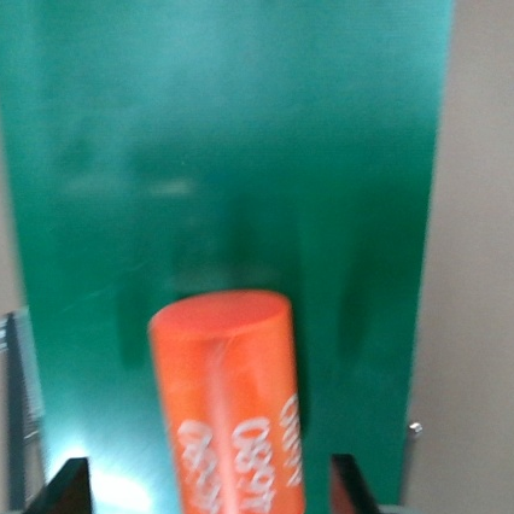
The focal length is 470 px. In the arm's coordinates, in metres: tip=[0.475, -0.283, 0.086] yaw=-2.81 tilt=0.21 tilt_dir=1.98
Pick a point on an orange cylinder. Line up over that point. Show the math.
Orange cylinder: pixel (221, 344)
Spot straight below the gripper: (213, 471)
Gap right in the picture ≈ 0.005 m
Gap up in the picture ≈ 0.051 m
Picture right, in the arm's axes = (cos(yaw), sin(yaw)) = (cos(-2.81), sin(-2.81)) = (-0.946, -0.326)
Picture up, in the arm's axes = (-sin(yaw), cos(yaw)) = (0.326, -0.946)
Move = gap right × picture right + gap up × picture up = 0.005 × (-0.946, -0.326) + 0.051 × (0.326, -0.946) = (0.012, -0.050) m
New position = tip + move = (0.475, -0.283) + (0.012, -0.050) = (0.487, -0.333) m
Distance to move = √(0.012² + (-0.050)²) = 0.051 m
Lined up before moving (within 0.02 m)? 0.051 ≥ 0.02, so no
